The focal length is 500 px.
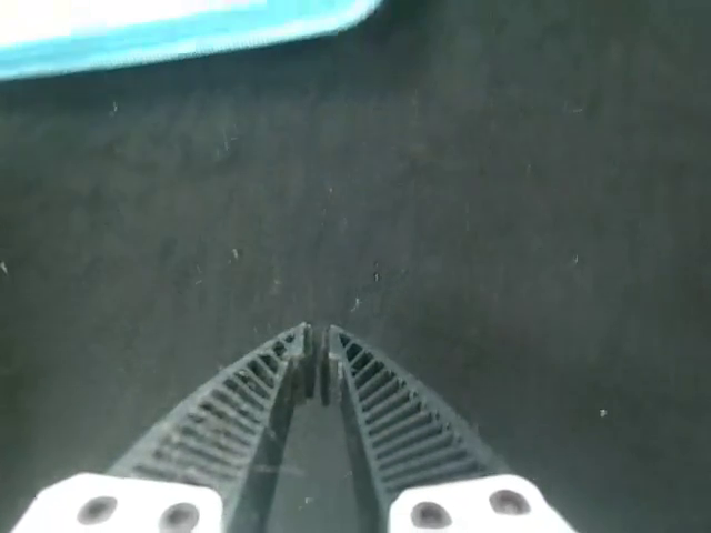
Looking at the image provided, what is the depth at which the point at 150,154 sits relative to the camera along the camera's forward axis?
0.19m

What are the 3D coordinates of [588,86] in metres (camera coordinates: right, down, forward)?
(0.085, -0.062, 0.181)

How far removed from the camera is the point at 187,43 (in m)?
0.20

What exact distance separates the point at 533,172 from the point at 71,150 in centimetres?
17.2

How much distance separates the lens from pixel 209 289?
17.9 centimetres

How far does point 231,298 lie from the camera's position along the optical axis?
178mm

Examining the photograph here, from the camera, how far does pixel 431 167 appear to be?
180 mm

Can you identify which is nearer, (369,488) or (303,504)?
(369,488)

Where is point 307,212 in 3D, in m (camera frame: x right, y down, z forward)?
(-0.015, -0.017, 0.181)

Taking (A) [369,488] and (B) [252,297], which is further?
(B) [252,297]

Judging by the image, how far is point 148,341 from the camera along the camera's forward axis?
6.99 inches

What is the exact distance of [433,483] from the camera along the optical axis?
0.08 m

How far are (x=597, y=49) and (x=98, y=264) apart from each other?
19.7cm

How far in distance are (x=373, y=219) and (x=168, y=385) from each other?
0.301 feet

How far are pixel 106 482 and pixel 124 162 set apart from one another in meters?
0.14

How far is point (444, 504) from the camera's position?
7.8 centimetres

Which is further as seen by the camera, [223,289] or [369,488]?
[223,289]

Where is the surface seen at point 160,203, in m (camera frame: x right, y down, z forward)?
(-0.070, -0.021, 0.187)

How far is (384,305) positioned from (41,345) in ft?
0.40

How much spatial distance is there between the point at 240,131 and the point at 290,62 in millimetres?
33

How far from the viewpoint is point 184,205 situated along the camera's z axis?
0.19m
